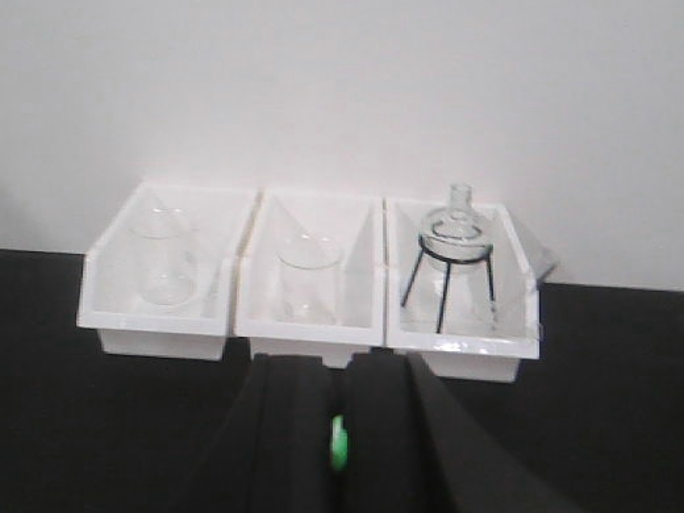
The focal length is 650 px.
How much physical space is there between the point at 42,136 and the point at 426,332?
534 millimetres

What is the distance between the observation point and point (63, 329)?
0.752 meters

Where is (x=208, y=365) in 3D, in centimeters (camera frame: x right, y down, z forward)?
(-14.5, 11.8, 71.1)

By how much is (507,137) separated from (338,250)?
0.831 ft

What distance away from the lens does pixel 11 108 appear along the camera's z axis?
0.796 m

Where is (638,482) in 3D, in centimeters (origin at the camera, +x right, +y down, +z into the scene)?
(27.0, 20.5, 60.8)

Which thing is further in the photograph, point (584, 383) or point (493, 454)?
point (584, 383)

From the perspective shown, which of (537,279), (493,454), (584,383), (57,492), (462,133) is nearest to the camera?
(493,454)

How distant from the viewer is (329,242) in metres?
0.745

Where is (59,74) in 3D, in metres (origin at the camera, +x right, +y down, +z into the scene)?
(-0.337, -0.219, 0.771)

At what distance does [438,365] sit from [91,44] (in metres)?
0.540

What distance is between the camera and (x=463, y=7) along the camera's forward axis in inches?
28.12

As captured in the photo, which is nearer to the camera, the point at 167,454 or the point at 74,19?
the point at 167,454

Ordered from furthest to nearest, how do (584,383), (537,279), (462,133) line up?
(462,133) > (584,383) > (537,279)

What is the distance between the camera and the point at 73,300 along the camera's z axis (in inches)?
31.50

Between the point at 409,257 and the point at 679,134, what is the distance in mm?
354

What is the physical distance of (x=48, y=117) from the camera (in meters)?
0.800

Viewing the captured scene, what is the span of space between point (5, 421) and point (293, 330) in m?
0.286

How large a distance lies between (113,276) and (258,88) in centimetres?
27.5

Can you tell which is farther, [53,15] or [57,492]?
[53,15]

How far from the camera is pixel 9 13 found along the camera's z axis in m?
0.736

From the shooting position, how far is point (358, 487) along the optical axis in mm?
86

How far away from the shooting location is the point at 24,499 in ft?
1.828
